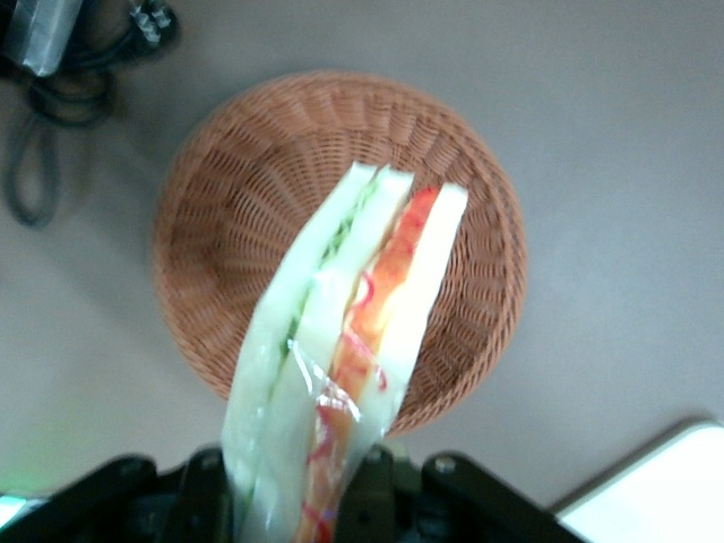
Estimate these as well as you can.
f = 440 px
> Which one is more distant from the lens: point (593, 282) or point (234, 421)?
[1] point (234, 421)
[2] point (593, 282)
[2] point (593, 282)
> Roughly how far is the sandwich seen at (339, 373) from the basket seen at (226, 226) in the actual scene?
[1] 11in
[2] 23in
[1] 11in
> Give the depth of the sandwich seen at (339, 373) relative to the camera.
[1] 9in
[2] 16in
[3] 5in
[3] 5in
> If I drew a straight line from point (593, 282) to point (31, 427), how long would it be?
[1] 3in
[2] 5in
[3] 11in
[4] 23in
[4] 23in
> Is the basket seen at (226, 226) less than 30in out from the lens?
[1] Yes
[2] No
[1] Yes
